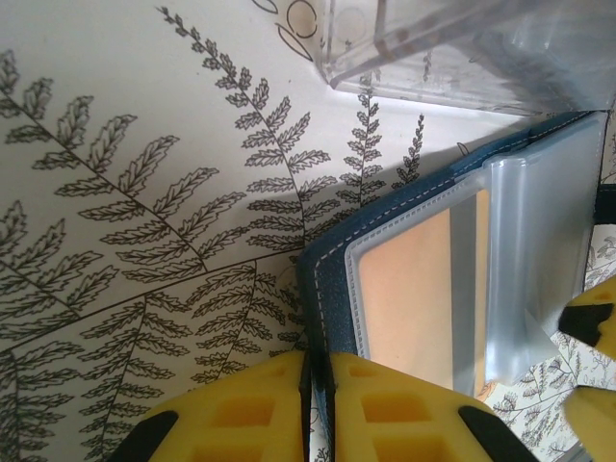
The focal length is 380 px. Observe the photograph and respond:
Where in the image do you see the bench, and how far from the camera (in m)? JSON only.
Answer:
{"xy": [97, 115], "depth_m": 0.063}

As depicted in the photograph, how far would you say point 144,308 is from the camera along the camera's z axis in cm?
7.6

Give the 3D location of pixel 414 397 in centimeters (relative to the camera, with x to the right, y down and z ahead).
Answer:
(1.9, 3.0, 6.8)

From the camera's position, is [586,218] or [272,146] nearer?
[272,146]

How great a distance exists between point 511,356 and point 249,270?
4.76 inches

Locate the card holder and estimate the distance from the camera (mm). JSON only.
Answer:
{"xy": [322, 279], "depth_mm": 89}

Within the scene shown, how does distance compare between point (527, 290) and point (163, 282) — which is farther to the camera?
point (527, 290)

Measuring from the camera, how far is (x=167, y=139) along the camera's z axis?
0.070 m

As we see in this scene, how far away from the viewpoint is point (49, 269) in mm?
65

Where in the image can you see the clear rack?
[433,49]

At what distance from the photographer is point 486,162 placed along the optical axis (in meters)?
0.119

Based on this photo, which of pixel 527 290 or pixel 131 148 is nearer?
pixel 131 148

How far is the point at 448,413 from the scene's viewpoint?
0.199ft

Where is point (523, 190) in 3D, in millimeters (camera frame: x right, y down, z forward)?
(71, -14, 124)

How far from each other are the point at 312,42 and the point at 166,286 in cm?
6.0

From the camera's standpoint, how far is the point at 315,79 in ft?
0.273

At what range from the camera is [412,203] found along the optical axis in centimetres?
10.1

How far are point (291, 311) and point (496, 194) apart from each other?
0.263ft

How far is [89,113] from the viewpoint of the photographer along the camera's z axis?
2.44 inches

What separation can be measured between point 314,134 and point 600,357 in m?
0.281
